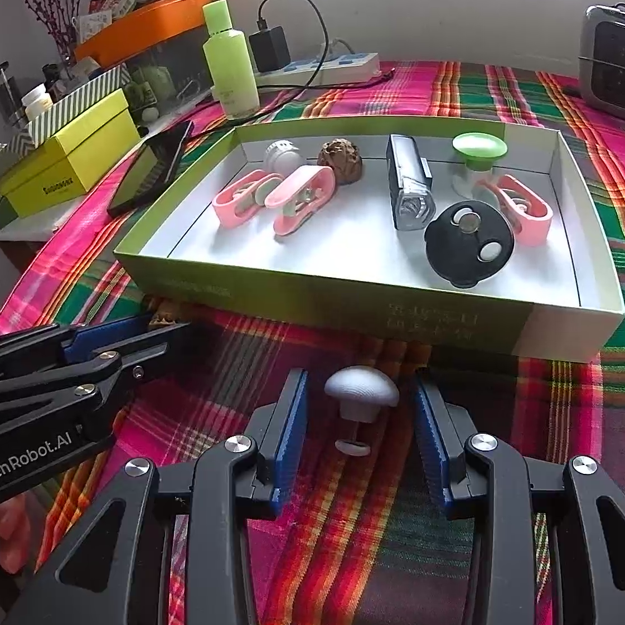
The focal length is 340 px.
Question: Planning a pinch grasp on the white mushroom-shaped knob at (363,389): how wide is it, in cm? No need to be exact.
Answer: 2 centimetres

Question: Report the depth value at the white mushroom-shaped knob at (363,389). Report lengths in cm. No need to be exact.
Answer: 11 centimetres

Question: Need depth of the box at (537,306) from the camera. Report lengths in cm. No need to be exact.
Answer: 10 centimetres

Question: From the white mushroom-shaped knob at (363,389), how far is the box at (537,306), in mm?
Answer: 63 millimetres

